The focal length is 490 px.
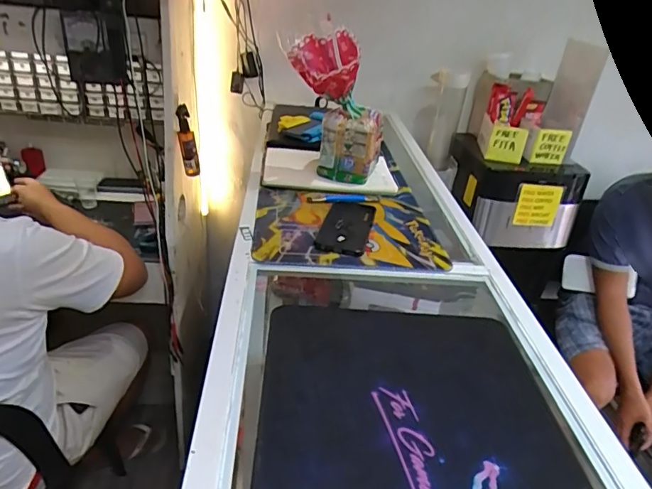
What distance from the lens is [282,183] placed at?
2.909ft

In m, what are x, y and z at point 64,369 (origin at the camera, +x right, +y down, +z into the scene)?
(-0.580, 0.279, 1.080)

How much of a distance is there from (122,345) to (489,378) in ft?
3.244

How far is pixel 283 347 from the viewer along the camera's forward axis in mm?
532

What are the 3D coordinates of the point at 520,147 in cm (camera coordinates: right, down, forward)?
(49.4, -24.6, 123.5)

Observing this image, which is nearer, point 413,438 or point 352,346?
point 413,438

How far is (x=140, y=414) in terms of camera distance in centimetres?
166.6

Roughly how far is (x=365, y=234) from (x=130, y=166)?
0.843 m

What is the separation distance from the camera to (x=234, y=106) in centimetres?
137.9

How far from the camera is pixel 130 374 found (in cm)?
122.3

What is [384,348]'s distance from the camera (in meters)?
0.546

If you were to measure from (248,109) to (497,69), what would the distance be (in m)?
0.712

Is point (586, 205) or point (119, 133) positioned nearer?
point (119, 133)

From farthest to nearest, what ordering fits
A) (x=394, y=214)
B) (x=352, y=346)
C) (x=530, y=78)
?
1. (x=530, y=78)
2. (x=394, y=214)
3. (x=352, y=346)

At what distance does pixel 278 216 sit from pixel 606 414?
3.594 feet

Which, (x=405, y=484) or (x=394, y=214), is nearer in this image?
(x=405, y=484)

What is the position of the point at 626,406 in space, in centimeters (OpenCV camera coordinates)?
(77.0, 41.7, 124.7)

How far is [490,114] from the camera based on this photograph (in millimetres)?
1306

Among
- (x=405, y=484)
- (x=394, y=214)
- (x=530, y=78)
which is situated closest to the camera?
(x=405, y=484)

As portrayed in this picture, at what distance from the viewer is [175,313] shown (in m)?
1.202

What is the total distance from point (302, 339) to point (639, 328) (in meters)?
1.274

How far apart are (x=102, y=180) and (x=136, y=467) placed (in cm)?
89.0

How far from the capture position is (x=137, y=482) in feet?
4.993
